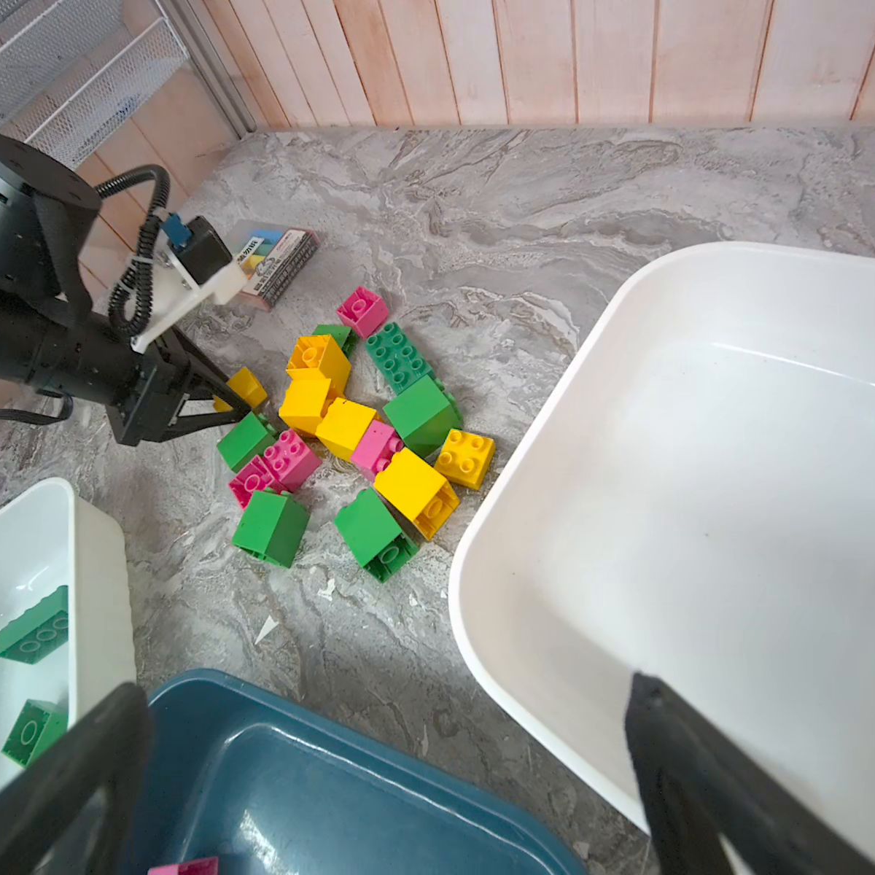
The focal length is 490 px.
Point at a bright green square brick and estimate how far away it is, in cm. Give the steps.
Pixel: (273, 523)
Opposite edges: (242, 515), (301, 537)
Span in the image = sqrt((301 - 242)^2 + (537 - 515)^2) = 63 px
True span ≈ 4.3 cm
Depth = focal length * true span / span in the image = 490 * 4.3 / 63 = 33.4 cm
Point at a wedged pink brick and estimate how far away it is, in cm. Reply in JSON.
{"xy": [365, 308], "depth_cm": 41.6}
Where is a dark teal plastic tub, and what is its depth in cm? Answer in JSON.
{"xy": [273, 791], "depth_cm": 27.2}
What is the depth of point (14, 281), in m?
0.267
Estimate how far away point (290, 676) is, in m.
0.305
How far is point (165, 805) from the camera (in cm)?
27.2
